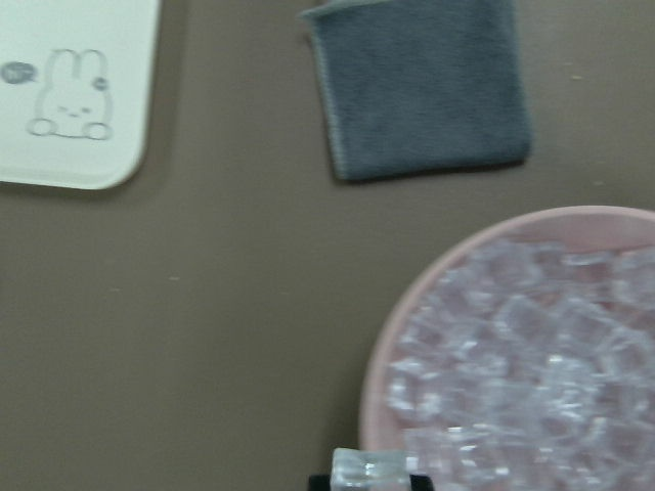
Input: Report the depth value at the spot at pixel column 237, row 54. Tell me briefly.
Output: Estimated at 32.3 cm.
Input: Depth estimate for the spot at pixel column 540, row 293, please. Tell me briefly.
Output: Roughly 24.1 cm from the viewpoint.
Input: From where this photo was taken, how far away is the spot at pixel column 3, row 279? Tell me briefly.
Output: The spot at pixel column 3, row 279 sits about 32.6 cm away.
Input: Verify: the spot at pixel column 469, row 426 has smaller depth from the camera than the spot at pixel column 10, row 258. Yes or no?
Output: yes
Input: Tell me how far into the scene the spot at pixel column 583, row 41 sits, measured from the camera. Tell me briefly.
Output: About 30.3 cm from the camera.
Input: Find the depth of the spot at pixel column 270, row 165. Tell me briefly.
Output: It's 31.6 cm away.
